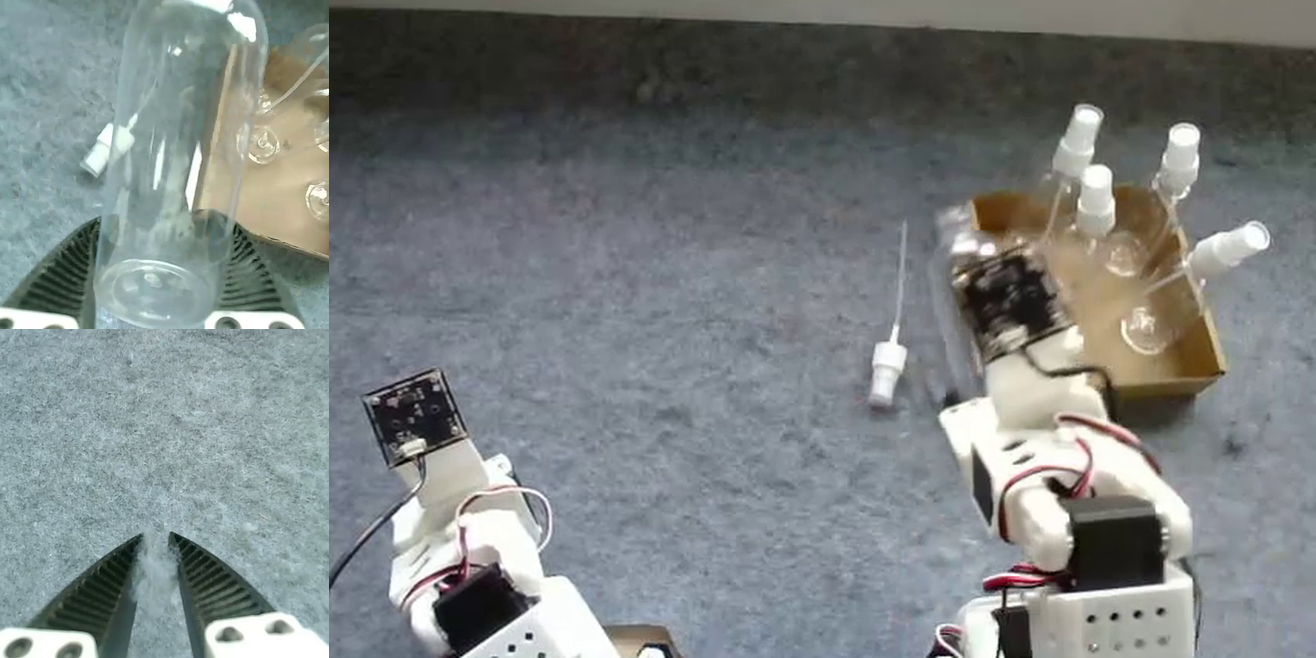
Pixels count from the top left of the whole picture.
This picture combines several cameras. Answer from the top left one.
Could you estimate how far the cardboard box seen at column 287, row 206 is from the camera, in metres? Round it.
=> 0.27 metres
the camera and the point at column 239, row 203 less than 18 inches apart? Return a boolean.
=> true
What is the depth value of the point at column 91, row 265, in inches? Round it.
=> 5 inches
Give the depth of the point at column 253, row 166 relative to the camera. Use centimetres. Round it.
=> 27 centimetres
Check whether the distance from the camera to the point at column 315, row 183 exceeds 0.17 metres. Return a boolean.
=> true
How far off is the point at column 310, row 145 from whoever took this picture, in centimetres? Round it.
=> 29 centimetres
